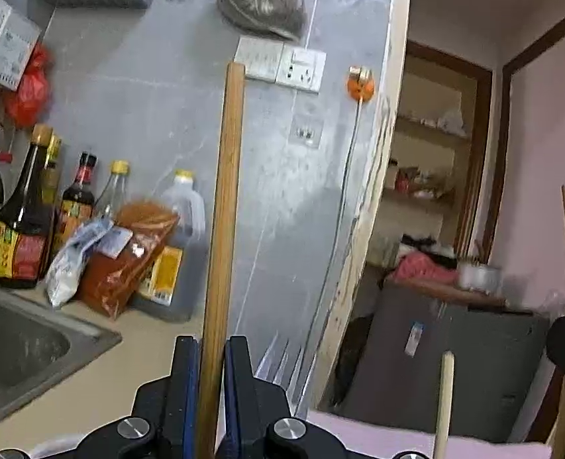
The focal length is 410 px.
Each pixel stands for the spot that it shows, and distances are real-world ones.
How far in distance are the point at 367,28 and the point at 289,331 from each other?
2.027 feet

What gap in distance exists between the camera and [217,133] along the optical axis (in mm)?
738

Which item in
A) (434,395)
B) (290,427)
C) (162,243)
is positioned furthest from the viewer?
(434,395)

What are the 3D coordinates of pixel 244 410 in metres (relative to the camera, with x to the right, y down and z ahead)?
(-0.007, 0.040, 0.083)

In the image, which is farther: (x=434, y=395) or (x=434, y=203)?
(x=434, y=203)

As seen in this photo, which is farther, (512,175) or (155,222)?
(512,175)

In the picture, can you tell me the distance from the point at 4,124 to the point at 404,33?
84.8cm

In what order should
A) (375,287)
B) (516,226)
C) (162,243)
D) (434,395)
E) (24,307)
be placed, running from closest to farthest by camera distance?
(24,307) → (162,243) → (434,395) → (516,226) → (375,287)

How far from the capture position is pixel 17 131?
0.694 m

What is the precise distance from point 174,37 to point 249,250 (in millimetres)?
453

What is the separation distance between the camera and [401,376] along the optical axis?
119.6 cm

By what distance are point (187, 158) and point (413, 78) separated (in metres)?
1.818

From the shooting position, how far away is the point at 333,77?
2.440 feet

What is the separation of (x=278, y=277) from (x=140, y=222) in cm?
26.8

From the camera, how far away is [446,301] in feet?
3.709

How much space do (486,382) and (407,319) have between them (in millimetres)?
352

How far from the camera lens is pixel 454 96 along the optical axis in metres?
2.118

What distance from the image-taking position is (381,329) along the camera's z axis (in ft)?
4.817

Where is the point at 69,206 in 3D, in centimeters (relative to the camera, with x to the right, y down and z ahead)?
(-38.3, -4.5, 66.4)

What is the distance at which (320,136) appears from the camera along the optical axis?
0.743 metres

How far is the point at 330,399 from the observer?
1683 millimetres

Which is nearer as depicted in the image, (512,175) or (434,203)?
(512,175)

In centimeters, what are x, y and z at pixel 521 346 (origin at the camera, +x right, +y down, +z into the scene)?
(80.6, 36.5, 113.4)
